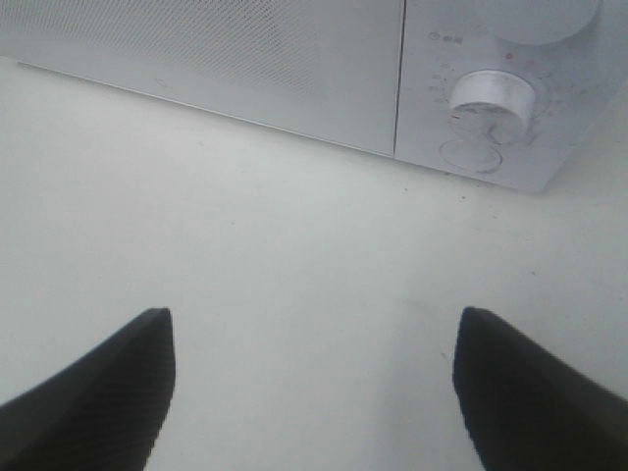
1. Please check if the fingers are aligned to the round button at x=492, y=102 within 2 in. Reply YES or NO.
NO
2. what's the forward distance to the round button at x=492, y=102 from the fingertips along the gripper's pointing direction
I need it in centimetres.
approximately 11.7 cm
